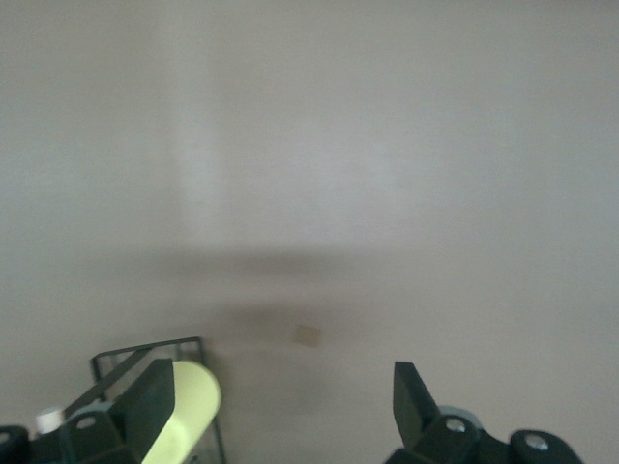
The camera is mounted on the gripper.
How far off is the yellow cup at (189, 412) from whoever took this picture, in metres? The estimated depth of the yellow cup at (189, 412) from the camera is 0.330 m.
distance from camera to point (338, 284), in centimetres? Seen from the camera, point (338, 284) lies at a depth of 44.6 cm.
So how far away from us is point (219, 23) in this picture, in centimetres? Point (219, 23) has a depth from the camera of 42.7 cm.
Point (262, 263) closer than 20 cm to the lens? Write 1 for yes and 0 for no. 0
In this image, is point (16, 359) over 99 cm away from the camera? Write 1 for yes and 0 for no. 0
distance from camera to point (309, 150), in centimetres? The camera is separated from point (309, 150) by 43.6 cm.
